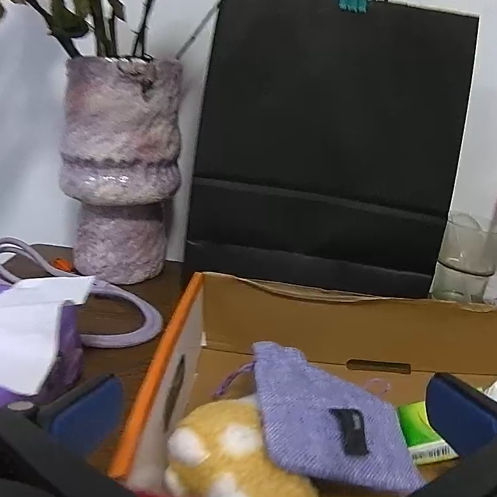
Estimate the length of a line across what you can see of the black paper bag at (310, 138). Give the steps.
Real span ≈ 25.1 cm
Endpoints: (200, 122), (457, 161)
Span in pixels = √((457 − 200)² + (161 − 122)²) = 260 px
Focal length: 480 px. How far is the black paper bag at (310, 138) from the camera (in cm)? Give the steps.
Depth = focal length × real span ÷ span in pixels = 480 × 25.1 ÷ 260 = 46.3 cm
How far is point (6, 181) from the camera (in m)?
0.59
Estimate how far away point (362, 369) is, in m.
0.41
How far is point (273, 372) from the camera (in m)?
0.30
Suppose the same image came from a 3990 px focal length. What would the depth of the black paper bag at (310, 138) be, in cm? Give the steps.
Depth = focal length × real span ÷ span in pixels = 3990 × 25.1 ÷ 260 = 385.2 cm
